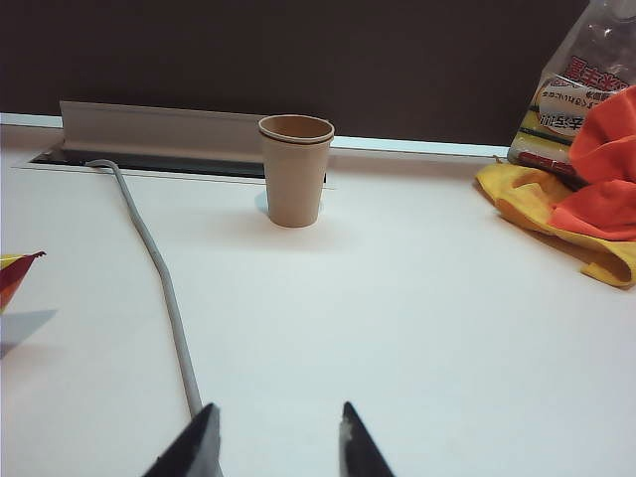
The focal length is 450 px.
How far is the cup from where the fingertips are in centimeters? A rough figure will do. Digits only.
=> 34
